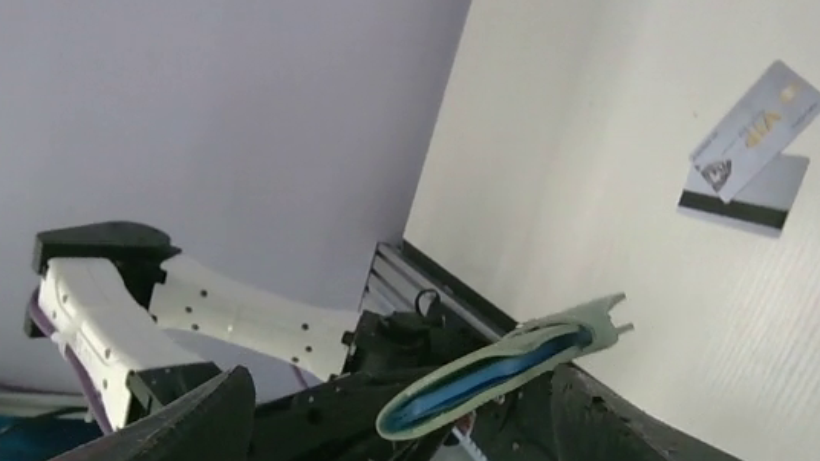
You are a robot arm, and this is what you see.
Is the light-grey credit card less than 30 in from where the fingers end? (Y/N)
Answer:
Y
